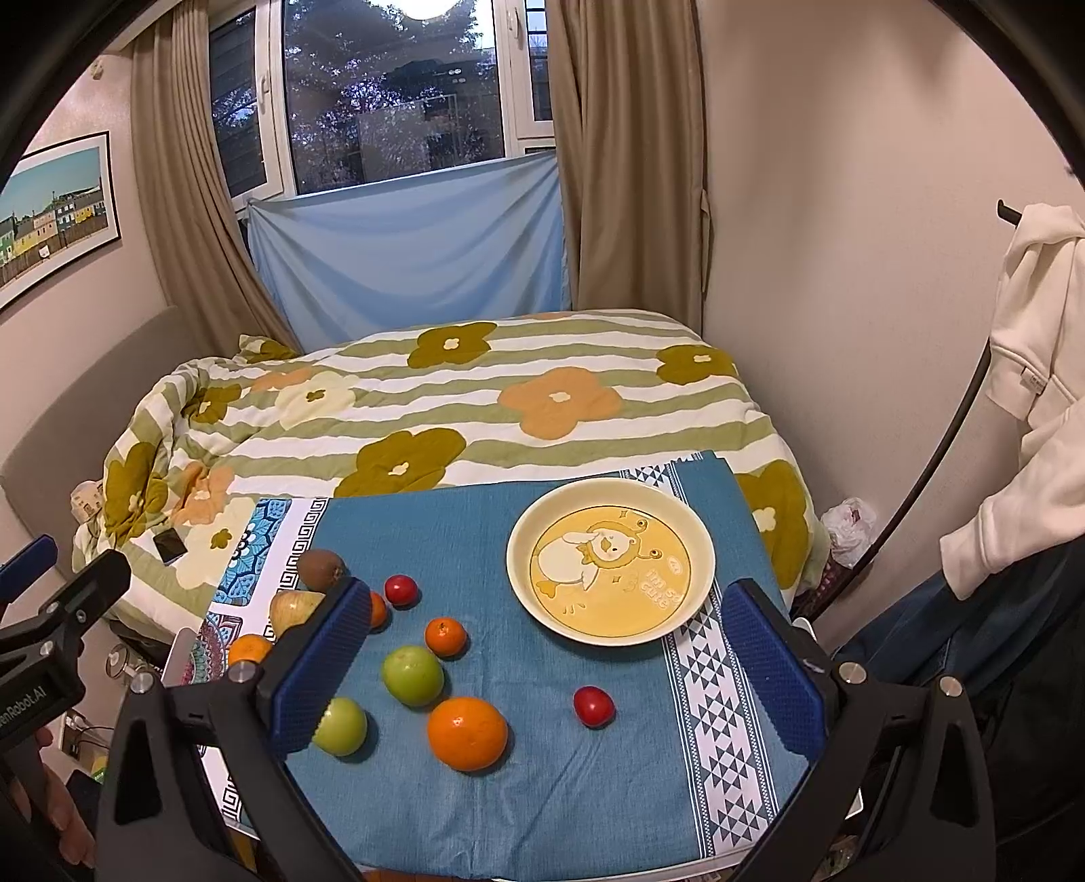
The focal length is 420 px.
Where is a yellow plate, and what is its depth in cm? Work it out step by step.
Pixel: (522, 543)
Edges: (506, 562), (715, 562)
Apparent size = 715 − 506 = 209 px
Real size ≈ 18.8 cm
Distance = focal length × real size / apparent size = 420 × 18.8 / 209 = 37.8 cm
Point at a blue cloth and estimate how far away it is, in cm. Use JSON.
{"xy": [610, 779], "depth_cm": 23.9}
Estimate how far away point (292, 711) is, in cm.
6.1
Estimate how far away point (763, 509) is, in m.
0.63
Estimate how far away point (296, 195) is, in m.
1.12
